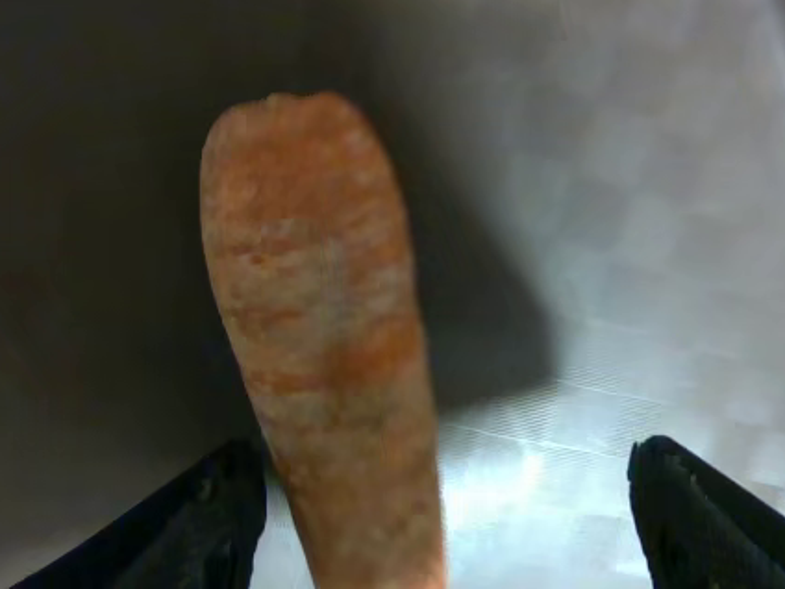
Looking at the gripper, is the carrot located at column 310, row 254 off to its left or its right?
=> left
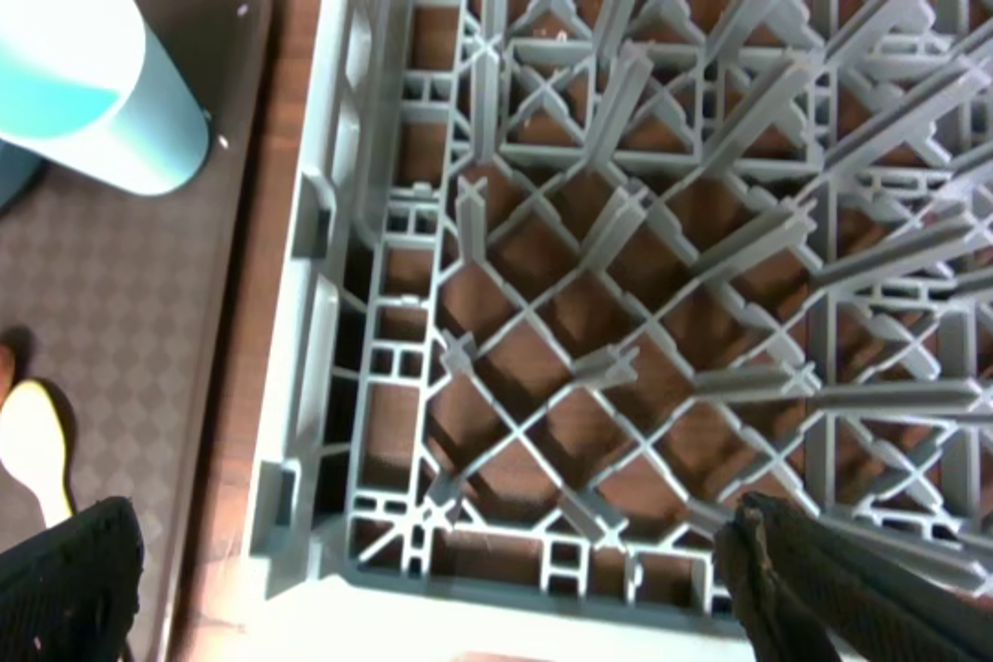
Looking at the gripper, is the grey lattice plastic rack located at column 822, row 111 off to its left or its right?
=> right
